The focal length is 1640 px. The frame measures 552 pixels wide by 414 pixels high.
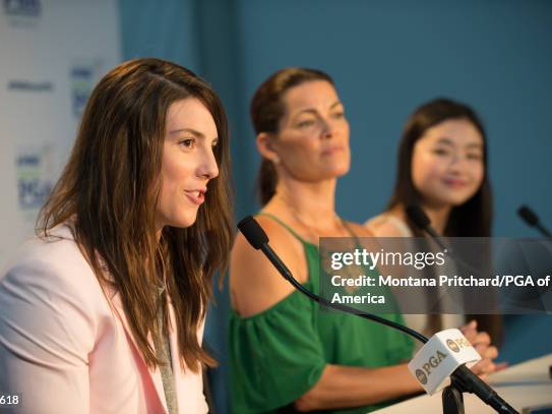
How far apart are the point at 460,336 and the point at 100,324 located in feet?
2.70

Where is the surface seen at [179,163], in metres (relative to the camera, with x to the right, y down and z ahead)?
(-0.23, -0.11, 3.96)

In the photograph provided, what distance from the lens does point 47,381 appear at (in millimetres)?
3449

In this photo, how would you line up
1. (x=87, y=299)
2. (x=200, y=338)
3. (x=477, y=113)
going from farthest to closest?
(x=477, y=113) > (x=200, y=338) > (x=87, y=299)

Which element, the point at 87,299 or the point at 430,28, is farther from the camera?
the point at 430,28

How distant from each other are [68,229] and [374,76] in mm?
4056

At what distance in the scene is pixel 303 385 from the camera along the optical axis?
208 inches

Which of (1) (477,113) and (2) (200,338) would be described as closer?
(2) (200,338)

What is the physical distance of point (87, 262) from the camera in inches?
146

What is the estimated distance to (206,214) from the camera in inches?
175

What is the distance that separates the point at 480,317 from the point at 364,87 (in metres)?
1.56

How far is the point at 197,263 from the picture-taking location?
4.48 metres

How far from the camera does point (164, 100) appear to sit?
154 inches

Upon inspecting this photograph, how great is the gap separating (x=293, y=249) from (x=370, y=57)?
2256mm

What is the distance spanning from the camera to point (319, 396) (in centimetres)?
529

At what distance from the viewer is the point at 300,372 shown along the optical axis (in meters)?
5.29

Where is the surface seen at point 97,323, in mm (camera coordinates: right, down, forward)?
(-400, 262, 3659)

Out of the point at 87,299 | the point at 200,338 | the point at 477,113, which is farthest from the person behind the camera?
the point at 477,113

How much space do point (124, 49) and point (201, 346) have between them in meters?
3.72

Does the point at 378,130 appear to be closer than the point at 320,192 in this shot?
No

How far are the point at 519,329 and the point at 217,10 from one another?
2.22 m

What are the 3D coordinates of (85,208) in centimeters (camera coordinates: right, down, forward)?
(-44, 0, 380)

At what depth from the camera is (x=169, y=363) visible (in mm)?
4146
